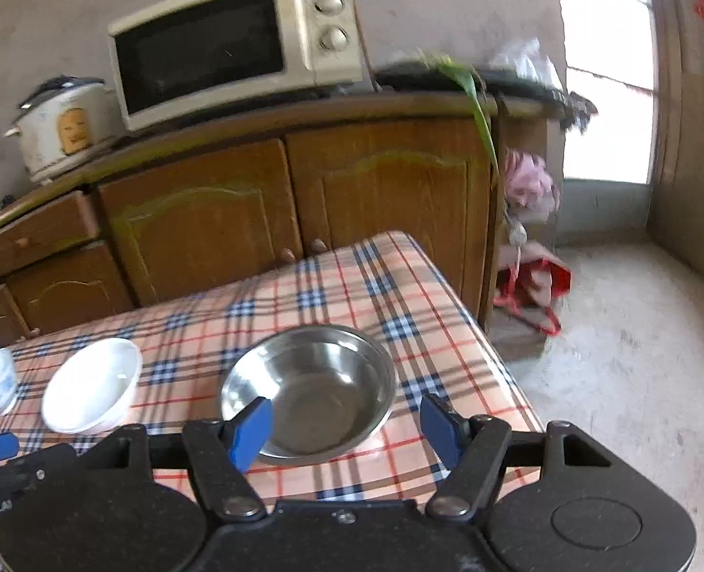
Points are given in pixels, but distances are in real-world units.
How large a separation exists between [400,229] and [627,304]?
1066mm

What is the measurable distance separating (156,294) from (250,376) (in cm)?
45.0

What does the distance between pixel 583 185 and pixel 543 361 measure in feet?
3.230

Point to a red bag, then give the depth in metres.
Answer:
(531, 287), 0.951 metres

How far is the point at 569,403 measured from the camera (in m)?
0.782

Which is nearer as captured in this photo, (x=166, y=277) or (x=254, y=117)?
(x=254, y=117)

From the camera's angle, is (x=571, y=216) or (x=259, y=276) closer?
(x=259, y=276)

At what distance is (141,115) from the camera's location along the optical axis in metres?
0.550

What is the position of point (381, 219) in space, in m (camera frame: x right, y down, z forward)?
(0.054, -0.123, 0.653)

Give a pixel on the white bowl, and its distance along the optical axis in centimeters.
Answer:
[91, 386], 35.9 centimeters

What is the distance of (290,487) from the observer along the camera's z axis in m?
0.271

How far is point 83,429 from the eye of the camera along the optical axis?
0.873 feet

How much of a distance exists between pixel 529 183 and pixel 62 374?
0.999 meters

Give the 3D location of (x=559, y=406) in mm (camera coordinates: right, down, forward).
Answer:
(542, 301, 782)

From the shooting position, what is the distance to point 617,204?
4.712 feet

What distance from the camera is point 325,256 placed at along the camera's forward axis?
612 mm

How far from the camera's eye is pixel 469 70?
51.6cm

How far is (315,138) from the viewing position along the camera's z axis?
1.850ft

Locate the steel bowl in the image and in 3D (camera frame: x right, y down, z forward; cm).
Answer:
(310, 388), at (-4.3, 10.5, 35.6)

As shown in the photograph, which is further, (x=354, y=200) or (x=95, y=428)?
(x=354, y=200)
